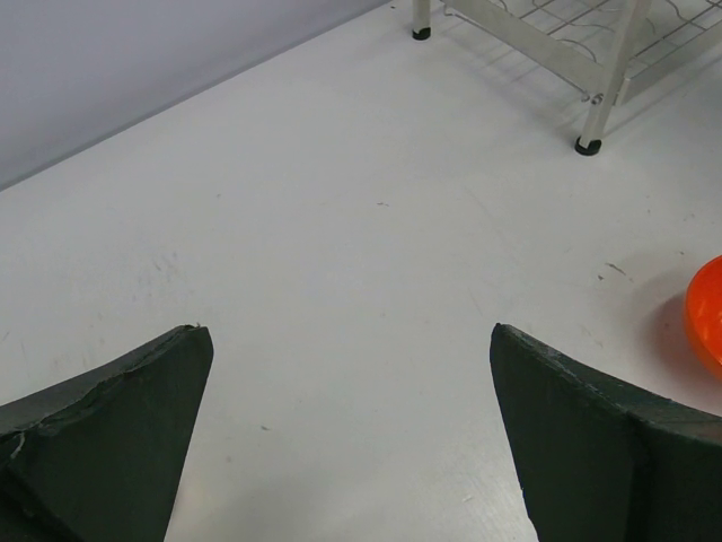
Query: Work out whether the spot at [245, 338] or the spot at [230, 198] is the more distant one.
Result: The spot at [230, 198] is the farther one.
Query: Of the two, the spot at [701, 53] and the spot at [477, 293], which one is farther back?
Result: The spot at [701, 53] is more distant.
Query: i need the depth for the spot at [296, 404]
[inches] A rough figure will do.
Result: Close to 16 in.
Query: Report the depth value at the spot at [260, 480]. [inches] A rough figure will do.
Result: Close to 14 in.
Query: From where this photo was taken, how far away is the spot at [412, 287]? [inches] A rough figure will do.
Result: 17 in.
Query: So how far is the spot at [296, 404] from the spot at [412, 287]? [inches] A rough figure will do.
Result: Around 6 in, point to point.
